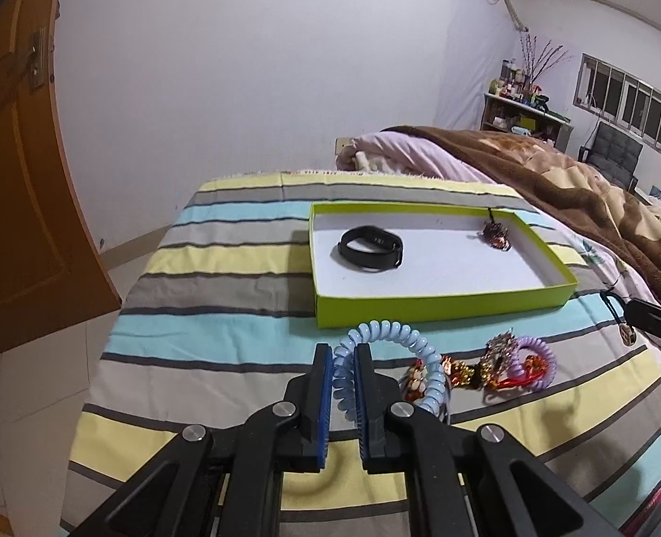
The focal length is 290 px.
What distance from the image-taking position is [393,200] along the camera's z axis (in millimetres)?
410

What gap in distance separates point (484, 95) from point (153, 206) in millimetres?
2504

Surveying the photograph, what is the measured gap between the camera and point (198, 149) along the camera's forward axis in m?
1.08

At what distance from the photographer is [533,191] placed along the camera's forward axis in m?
0.63

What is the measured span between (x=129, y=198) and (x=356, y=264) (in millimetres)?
1176

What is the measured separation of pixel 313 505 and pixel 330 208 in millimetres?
286

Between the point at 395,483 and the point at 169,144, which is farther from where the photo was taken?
the point at 169,144

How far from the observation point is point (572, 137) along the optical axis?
1681 millimetres

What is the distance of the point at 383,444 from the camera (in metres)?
0.07

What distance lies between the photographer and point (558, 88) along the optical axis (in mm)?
1585

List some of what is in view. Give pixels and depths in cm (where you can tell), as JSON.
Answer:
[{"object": "black wristband", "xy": [372, 248]}, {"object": "light blue spiral bracelet", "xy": [415, 343]}, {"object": "lime green tray", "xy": [443, 307], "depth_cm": 22.3}, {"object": "purple spiral band", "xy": [552, 366]}]

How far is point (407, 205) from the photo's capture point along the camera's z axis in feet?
1.10

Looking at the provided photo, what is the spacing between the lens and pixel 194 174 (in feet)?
3.72

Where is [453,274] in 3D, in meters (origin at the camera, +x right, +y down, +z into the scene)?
(0.127, 0.006, 0.285)

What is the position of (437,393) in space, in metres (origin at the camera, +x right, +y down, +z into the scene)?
(0.044, 0.052, 0.108)

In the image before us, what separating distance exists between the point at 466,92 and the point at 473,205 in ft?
6.55

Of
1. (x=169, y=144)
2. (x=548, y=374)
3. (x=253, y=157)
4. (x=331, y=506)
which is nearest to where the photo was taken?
(x=331, y=506)

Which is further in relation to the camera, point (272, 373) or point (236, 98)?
point (236, 98)
